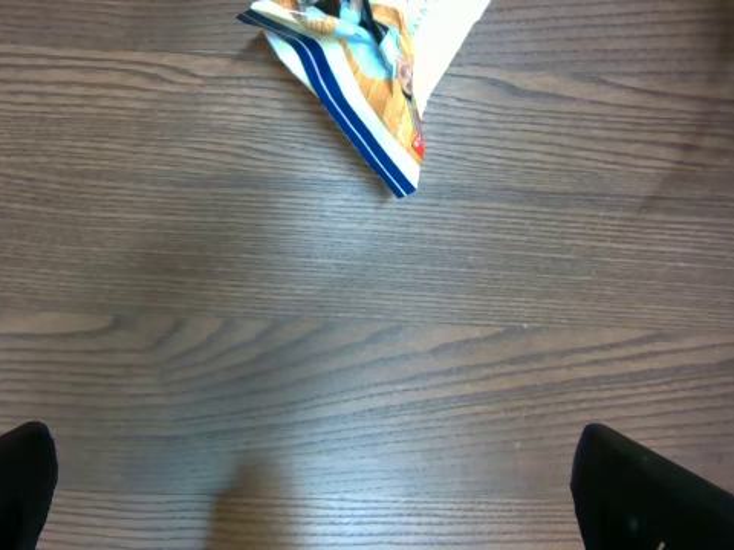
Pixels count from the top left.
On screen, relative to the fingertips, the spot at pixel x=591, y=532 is lower.
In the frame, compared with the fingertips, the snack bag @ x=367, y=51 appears higher.
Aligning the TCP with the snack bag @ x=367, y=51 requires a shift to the right.
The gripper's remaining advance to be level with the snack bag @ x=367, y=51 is 192 mm.
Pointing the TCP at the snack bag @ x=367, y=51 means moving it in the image up.
